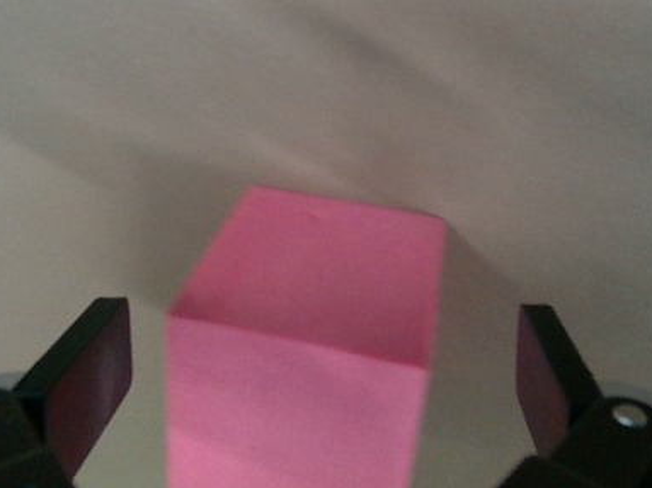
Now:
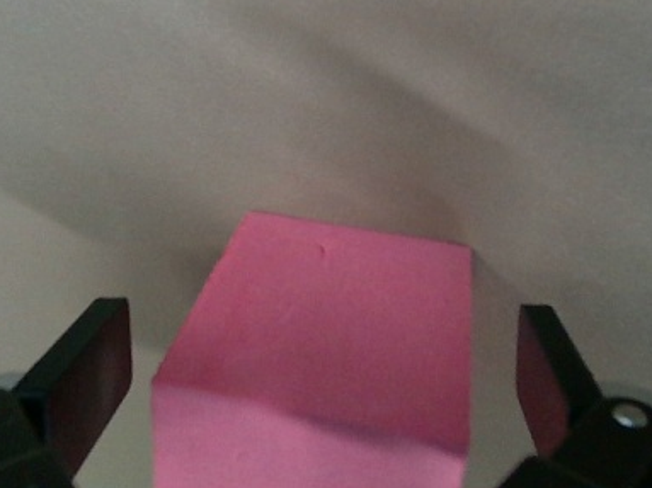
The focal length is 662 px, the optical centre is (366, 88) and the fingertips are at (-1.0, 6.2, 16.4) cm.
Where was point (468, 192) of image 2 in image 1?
[450, 172]
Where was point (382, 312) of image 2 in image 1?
[366, 269]
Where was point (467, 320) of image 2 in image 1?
[440, 280]
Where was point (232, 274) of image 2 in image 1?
[235, 234]
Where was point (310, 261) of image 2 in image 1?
[305, 227]
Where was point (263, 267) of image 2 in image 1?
[262, 230]
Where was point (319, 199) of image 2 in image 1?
[314, 174]
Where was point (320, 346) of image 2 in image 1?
[311, 294]
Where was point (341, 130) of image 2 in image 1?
[338, 109]
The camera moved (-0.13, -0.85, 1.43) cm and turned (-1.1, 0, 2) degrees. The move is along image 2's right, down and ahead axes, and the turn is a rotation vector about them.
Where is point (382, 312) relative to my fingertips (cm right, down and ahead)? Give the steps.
Same point in image 1: (366, 269)
Lens distortion: small
Corrected for the turn = (366, 269) rotated by (1.1, 0, -2) degrees = (372, 255)
Parallax in y = 255 − 312 = -57 px
Pixels from centre = 255 − 88 = 167 px
Depth = (focal length × move down − pixels from centre × move ahead) / parallax = (662 × (-0.85) − 167 × 1.43) / (-57) = (-562.7 − 238.81) / (-57) = -801.51 / (-57) = 14.1 cm
Right of the camera = (x − centre x) × depth / focal length = (382 − 366) × 14.1 / 662 = 0.3 cm
Down from the camera = (y − centre y) × depth / focal length = (312 − 88) × 14.1 / 662 = 4.8 cm
From the fingertips = (right, down, depth) − fingertips = (0.3, 4.8, 14.1) − (-1.0, 6.2, 16.4) = (1.3, -1.4, -2.3) cm
Between the fingers? maybe
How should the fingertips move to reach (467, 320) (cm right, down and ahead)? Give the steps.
Same point in image 1: (440, 280)
Lens distortion: small
Corrected for the turn = (440, 280) rotated by (1.1, 0, -2) degrees = (446, 264)
Parallax in y = 264 − 320 = -56 px
Pixels from centre = 264 − 88 = 176 px
Depth = (focal length × move down − pixels from centre × move ahead) / parallax = (662 × (-0.85) − 176 × 1.43) / (-56) = (-562.7 − 251.68) / (-56) = -814.38 / (-56) = 14.5 cm
Right of the camera = (x − centre x) × depth / focal length = (467 − 366) × 14.5 / 662 = 2.2 cm
Down from the camera = (y − centre y) × depth / focal length = (320 − 88) × 14.5 / 662 = 5.1 cm
From the fingertips = (right, down, depth) − fingertips = (2.2, 5.1, 14.5) − (-1.0, 6.2, 16.4) = (3.2, -1.1, -1.9) cm
Between the fingers? maybe
